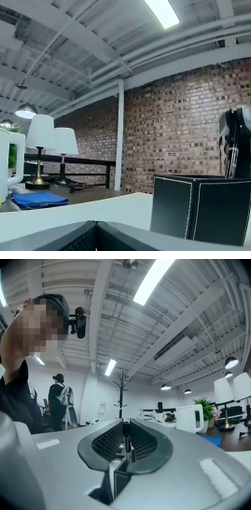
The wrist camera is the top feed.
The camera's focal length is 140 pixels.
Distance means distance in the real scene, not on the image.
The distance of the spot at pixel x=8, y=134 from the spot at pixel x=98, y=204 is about 0.39 m.
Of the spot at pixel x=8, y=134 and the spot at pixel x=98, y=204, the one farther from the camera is the spot at pixel x=98, y=204.
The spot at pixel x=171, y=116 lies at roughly 2.49 m from the camera.
